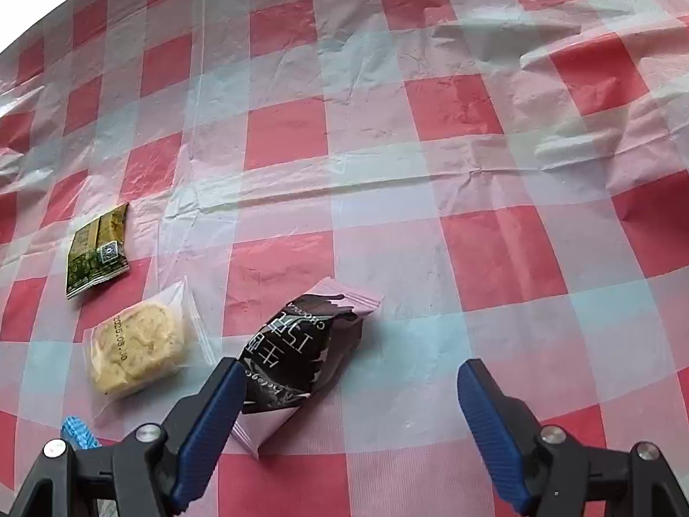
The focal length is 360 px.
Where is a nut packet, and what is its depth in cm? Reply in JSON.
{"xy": [296, 352], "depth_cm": 13.3}
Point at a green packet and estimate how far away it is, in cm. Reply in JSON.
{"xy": [97, 258], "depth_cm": 18.1}
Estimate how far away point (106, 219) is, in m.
0.199
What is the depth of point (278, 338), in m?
0.136
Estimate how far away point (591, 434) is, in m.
0.115
